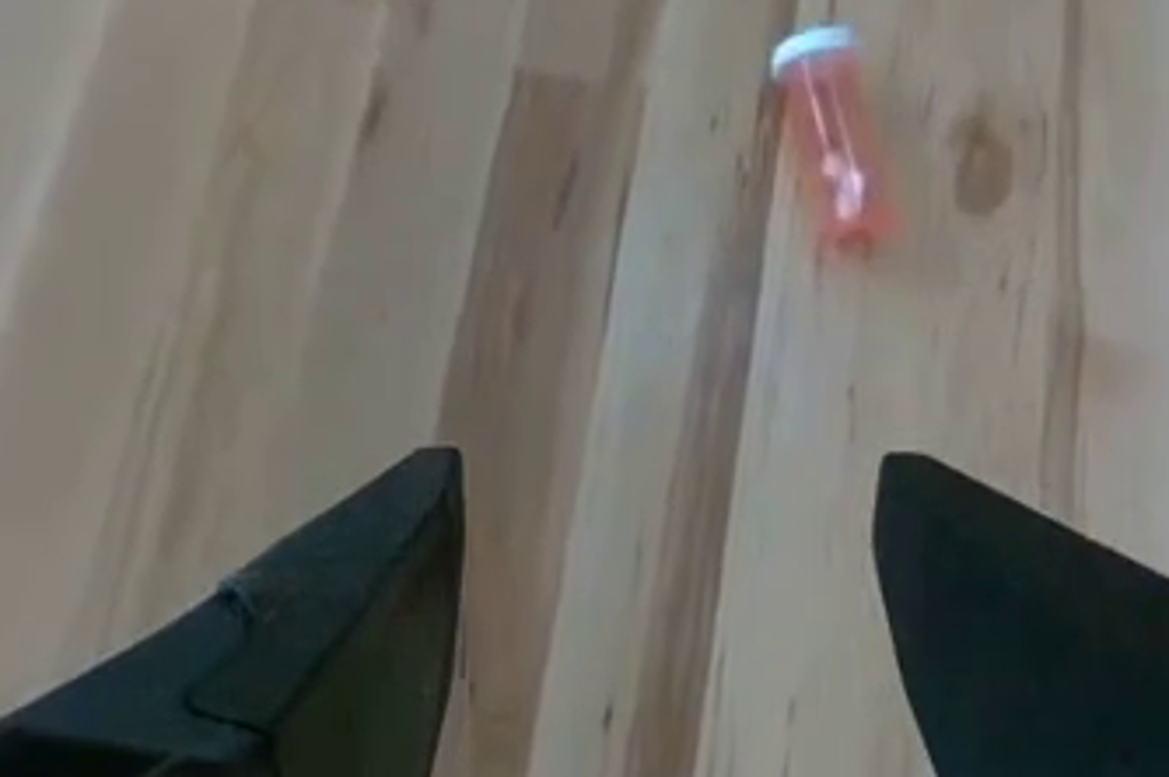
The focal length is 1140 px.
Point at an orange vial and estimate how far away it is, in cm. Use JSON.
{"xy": [817, 61], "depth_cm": 34.2}
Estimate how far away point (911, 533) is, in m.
0.097
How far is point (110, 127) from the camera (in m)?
0.354
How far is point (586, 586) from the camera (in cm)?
31.5
